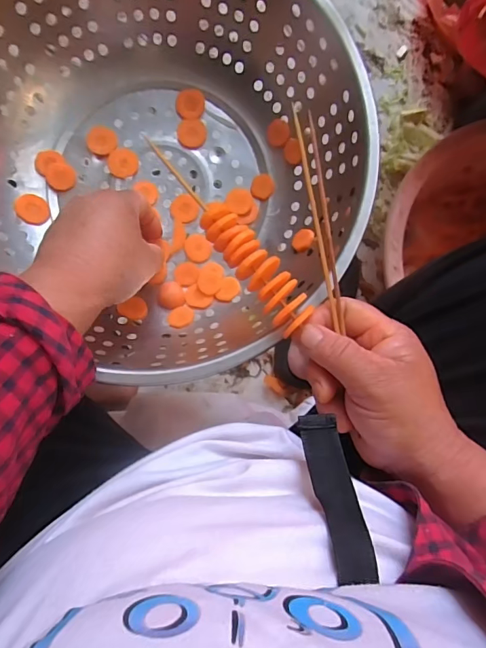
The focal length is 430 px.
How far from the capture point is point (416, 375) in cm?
25.6

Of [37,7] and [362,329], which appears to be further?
[37,7]

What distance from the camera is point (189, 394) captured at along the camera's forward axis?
570 mm

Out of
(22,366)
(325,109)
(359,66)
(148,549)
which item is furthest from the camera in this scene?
(325,109)

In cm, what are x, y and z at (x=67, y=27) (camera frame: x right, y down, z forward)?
(-14.5, -24.5, 35.6)

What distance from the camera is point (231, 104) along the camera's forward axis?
1.310 feet

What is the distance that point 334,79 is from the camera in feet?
1.09

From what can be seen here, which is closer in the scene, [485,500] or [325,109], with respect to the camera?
[485,500]

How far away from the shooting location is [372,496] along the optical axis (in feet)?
0.87

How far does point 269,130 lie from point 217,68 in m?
0.07

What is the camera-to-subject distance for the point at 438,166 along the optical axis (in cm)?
56.6

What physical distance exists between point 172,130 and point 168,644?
0.39m

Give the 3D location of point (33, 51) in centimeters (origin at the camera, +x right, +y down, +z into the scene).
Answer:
(-17.3, -22.4, 35.5)

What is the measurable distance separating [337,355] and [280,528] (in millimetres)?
103

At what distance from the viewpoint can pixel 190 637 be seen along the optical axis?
133 millimetres

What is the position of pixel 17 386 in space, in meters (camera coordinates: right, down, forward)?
(-0.121, 0.033, 0.231)

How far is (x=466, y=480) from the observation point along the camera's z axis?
0.827ft

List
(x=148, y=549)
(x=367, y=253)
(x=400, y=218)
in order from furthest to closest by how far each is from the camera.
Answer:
(x=367, y=253) > (x=400, y=218) > (x=148, y=549)

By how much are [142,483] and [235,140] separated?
12.08 inches

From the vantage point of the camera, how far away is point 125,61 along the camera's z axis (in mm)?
387

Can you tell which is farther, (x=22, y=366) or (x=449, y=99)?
(x=449, y=99)

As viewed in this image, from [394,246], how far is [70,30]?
1.346 feet

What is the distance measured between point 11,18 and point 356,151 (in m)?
0.28
